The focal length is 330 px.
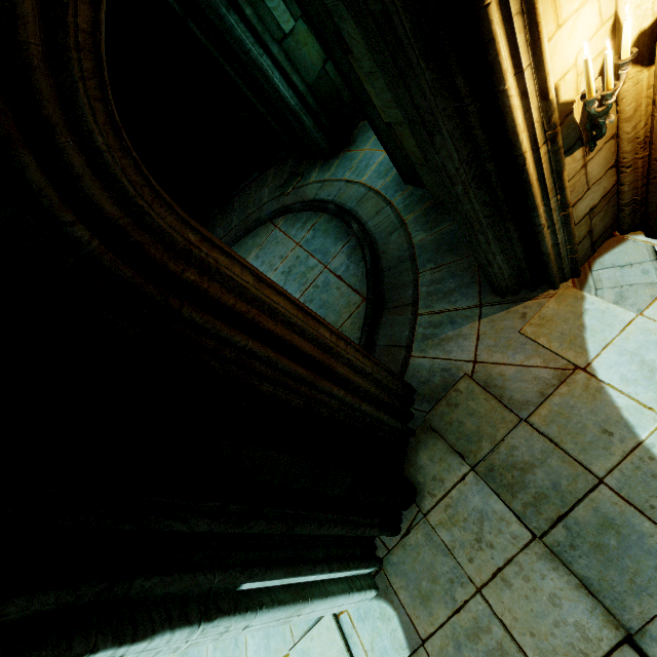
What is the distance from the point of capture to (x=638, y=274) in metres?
3.63

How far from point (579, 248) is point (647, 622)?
3.45 m

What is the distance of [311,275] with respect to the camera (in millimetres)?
7477

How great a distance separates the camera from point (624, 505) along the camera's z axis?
2.88 meters

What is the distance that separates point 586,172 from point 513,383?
2283 mm

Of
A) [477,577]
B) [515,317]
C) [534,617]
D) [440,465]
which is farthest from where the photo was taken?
[515,317]

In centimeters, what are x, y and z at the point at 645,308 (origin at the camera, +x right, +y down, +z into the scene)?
(333, -21, 345)

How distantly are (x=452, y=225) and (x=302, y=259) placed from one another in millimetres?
3679

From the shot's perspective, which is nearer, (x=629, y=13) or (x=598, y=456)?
(x=629, y=13)

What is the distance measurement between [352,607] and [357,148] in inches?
367

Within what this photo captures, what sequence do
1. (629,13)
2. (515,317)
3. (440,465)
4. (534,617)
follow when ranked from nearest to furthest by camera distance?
(629,13)
(534,617)
(440,465)
(515,317)

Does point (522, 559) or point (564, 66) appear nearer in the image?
point (564, 66)

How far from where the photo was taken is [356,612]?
12.6 feet

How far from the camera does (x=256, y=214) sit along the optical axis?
10.8 metres

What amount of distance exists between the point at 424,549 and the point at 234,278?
359 centimetres

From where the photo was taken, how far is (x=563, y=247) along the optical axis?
3.59 meters

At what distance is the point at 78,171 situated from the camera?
1.61 meters

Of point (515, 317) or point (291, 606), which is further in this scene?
point (515, 317)

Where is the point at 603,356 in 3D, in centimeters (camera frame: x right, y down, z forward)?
(290, 30, 347)

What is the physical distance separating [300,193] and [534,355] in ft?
25.4

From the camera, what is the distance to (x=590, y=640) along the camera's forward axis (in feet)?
8.84

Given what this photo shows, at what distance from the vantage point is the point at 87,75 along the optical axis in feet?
5.26

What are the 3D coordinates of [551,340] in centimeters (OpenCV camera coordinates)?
(260, 14, 383)
